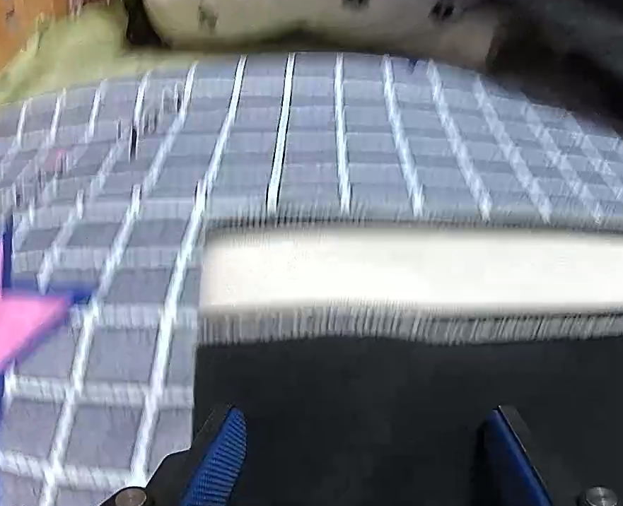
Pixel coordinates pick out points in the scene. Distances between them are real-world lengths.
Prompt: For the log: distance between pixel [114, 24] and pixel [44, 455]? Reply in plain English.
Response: Best guess: 28.4 inches.

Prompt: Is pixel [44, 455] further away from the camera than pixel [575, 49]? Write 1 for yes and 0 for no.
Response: 0

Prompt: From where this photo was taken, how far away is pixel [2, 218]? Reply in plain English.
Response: That's 10.1 inches.

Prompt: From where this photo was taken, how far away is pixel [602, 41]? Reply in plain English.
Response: 11.5 inches, roughly.

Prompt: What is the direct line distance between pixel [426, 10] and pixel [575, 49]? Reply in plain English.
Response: Roughly 6.2 inches in a straight line.

